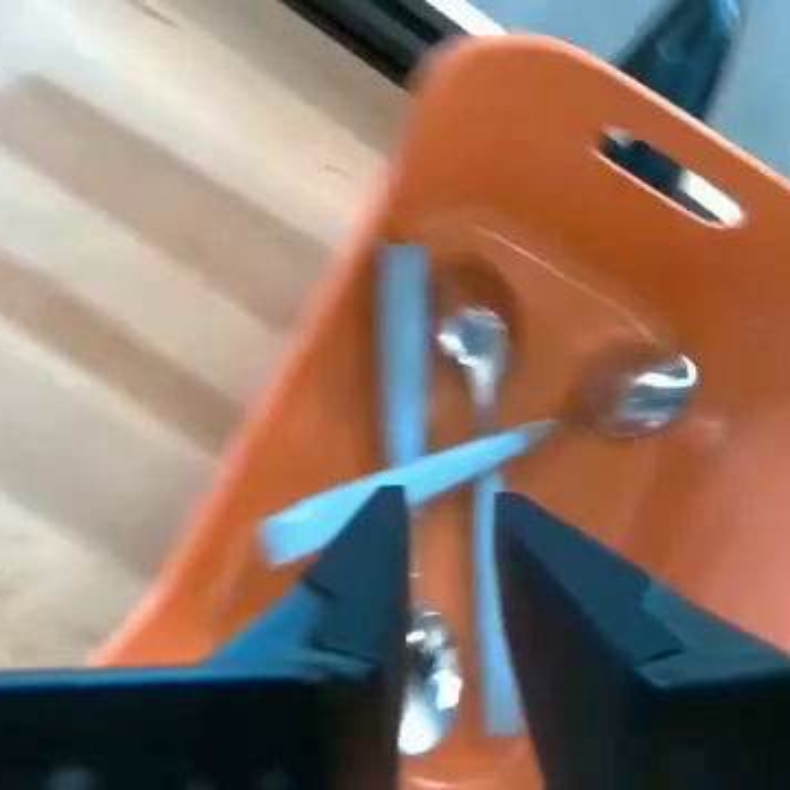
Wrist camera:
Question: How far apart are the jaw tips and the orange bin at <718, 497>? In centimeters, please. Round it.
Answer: 13 cm

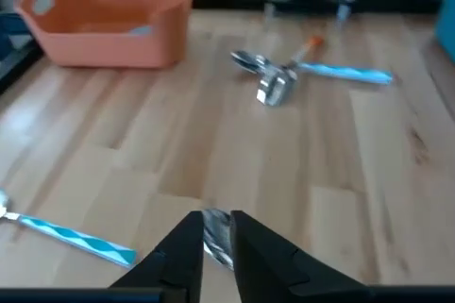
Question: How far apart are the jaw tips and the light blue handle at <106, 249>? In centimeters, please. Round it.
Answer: 14 cm

